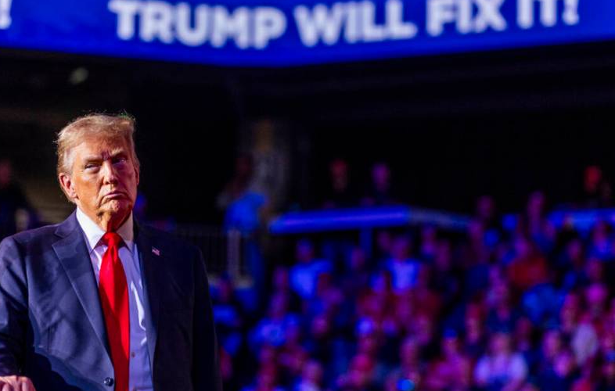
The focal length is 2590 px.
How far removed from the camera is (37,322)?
642cm

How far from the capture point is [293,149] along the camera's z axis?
30.1 meters

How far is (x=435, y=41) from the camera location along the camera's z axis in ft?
86.3

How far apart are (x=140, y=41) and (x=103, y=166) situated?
20.4 meters

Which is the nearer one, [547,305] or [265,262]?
[547,305]

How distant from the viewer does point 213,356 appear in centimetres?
689

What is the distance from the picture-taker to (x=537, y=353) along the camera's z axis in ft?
63.0

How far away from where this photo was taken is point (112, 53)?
87.8 ft

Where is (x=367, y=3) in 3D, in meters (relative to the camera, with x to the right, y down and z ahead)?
(0.62, -1.98, 26.68)

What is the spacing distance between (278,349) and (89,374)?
15199 millimetres

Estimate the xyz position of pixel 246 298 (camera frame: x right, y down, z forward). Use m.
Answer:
(-0.62, 1.04, 26.04)

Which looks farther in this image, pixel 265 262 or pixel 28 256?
pixel 265 262

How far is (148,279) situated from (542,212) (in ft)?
55.7

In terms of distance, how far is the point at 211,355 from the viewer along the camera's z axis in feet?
22.6

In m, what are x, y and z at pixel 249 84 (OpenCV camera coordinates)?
(-0.64, -1.24, 28.91)

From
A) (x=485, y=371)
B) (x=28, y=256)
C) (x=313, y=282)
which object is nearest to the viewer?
(x=28, y=256)

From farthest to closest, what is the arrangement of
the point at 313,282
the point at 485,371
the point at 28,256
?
the point at 313,282
the point at 485,371
the point at 28,256

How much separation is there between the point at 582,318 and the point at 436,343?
5.81 feet

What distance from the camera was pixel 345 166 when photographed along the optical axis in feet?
92.1

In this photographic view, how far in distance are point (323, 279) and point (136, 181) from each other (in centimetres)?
1659

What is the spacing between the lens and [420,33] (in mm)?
26430

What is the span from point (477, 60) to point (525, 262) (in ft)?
18.1
